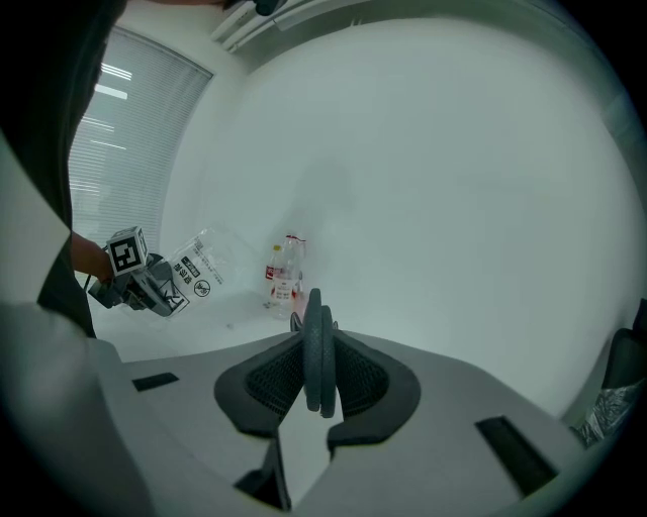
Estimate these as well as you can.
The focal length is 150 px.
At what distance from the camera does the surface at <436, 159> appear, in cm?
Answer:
33.5 cm.
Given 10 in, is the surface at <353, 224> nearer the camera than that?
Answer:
No.
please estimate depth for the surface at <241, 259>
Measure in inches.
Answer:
26.2 in.
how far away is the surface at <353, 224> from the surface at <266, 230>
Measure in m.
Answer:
0.354 m.
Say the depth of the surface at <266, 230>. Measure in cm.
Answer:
60.0 cm.
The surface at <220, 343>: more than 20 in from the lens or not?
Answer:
No.
